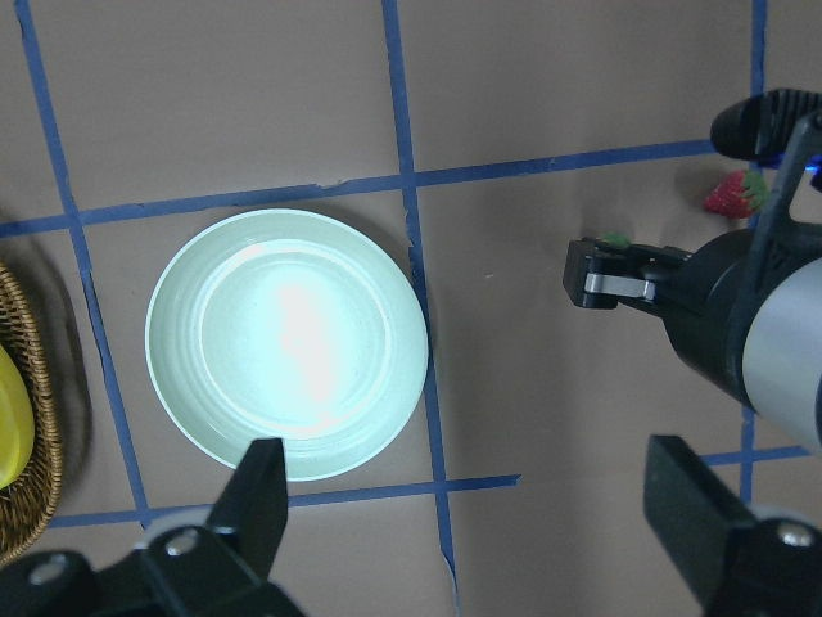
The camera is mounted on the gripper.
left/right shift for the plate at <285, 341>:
11.6 cm to the left
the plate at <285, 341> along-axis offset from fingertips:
27.2 cm
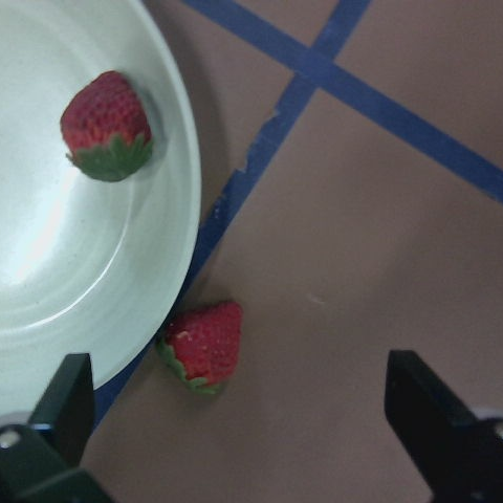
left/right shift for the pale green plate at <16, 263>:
8.9 cm to the left
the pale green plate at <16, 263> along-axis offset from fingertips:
4.7 cm
